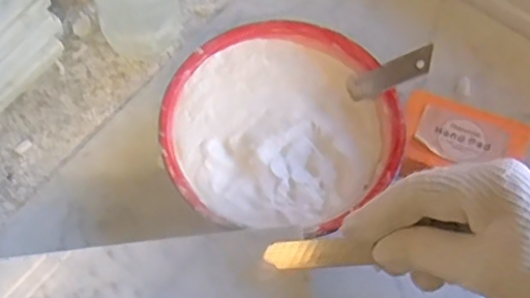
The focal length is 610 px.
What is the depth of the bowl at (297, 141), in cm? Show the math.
Edges: (159, 127), (405, 127)
Real size ≈ 18.1 cm
Apparent size = 405 − 159 = 246 px
Distance = focal length × real size / apparent size = 610 × 18.1 / 246 = 44.9 cm
